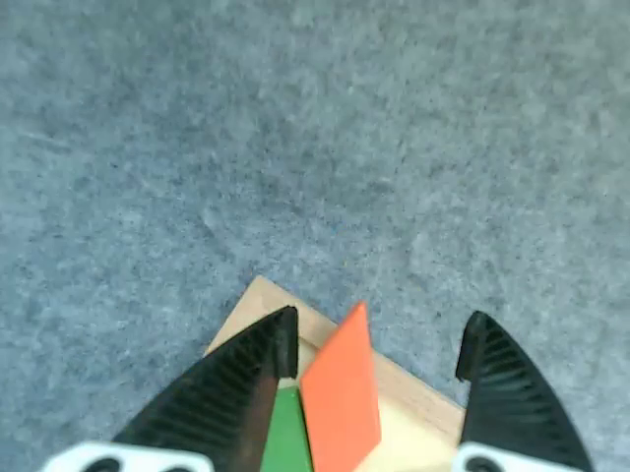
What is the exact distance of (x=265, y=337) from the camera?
0.354 ft

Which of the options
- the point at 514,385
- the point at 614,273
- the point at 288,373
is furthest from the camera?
the point at 614,273

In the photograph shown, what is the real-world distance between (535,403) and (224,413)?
6.0cm

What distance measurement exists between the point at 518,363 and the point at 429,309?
0.069 metres

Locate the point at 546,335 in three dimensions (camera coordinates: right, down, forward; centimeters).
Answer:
(8.2, 3.7, 16.5)

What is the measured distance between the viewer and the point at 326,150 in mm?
166

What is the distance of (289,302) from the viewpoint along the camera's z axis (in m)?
0.165

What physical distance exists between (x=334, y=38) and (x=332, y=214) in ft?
0.216

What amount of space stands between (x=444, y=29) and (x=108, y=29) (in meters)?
0.126

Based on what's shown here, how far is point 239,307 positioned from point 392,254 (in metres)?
0.060

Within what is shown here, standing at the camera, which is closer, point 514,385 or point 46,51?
point 514,385

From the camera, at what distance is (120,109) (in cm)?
16.7

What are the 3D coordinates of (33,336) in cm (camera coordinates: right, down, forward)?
(-10.9, 3.7, 16.6)

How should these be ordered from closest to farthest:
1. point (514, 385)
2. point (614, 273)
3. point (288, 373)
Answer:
1. point (514, 385)
2. point (288, 373)
3. point (614, 273)

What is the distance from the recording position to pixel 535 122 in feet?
0.544

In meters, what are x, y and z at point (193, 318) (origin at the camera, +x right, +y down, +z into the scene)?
(-0.050, 0.031, 0.166)

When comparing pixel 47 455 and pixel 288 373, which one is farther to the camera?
pixel 47 455

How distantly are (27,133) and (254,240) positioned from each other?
94 millimetres

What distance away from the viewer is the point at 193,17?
167 millimetres

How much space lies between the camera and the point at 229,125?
0.546 feet

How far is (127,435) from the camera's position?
78mm

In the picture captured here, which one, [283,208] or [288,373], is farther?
[283,208]

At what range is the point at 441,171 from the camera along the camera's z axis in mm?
166
